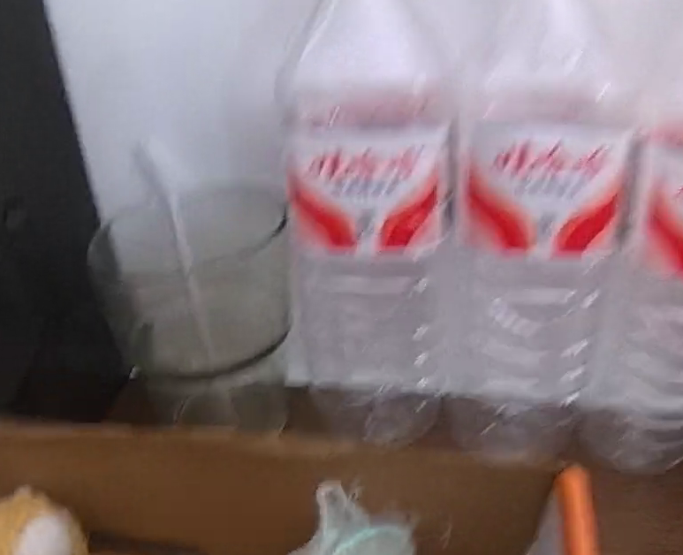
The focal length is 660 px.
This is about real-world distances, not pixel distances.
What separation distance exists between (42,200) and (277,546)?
17.9cm

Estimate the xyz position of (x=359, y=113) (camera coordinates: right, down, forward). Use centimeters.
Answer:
(0.5, -5.5, 21.5)

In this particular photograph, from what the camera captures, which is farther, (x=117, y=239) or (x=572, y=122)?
(x=117, y=239)

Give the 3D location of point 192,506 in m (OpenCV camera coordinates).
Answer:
(-0.055, 0.080, 0.222)

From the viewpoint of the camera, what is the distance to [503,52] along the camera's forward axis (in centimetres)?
20.5

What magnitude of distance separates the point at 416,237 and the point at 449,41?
0.07 m

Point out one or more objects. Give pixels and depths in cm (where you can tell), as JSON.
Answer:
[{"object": "box", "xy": [172, 461], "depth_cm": 21.0}, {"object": "glass tumbler", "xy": [197, 300]}]

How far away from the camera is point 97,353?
1.035ft

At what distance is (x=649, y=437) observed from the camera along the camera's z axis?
0.26 meters

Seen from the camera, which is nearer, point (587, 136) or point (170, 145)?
point (587, 136)

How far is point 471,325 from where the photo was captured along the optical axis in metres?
0.24

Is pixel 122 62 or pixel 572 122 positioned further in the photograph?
pixel 122 62

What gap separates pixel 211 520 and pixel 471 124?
165mm

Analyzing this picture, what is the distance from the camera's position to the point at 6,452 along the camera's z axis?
8.87 inches

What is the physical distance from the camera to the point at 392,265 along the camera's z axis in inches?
9.28

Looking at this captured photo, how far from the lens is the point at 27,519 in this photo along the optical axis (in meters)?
0.20

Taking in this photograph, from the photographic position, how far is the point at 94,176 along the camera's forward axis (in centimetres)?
30.3

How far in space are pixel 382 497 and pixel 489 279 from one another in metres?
0.09
